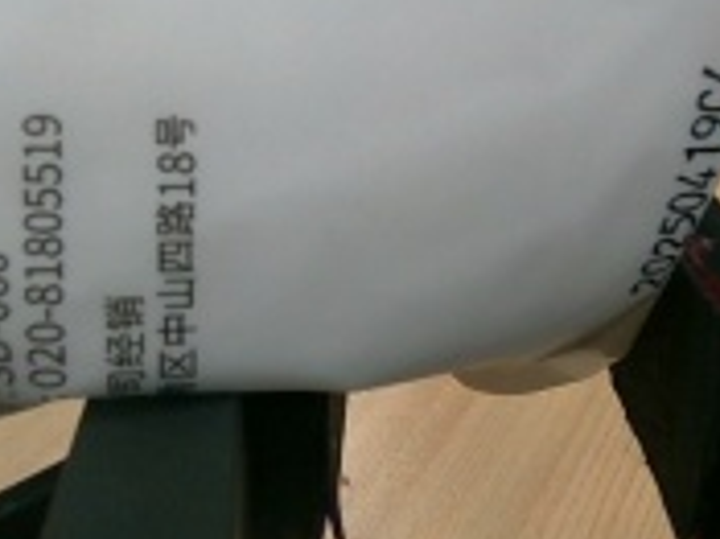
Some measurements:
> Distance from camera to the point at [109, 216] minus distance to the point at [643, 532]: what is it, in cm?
Approx. -14.2cm
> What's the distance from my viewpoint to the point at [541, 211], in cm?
Approx. 6.1cm
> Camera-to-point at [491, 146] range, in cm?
Approx. 5.8cm
